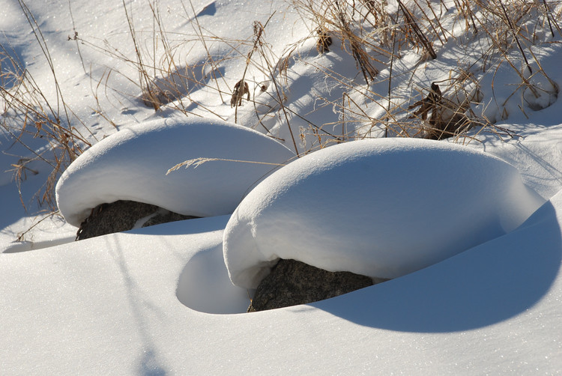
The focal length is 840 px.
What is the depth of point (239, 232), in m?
2.76
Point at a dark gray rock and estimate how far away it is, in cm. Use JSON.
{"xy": [303, 284], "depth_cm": 276.4}
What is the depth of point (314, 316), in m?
2.41
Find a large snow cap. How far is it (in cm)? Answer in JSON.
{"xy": [376, 208], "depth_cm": 254.7}
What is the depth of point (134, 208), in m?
3.52
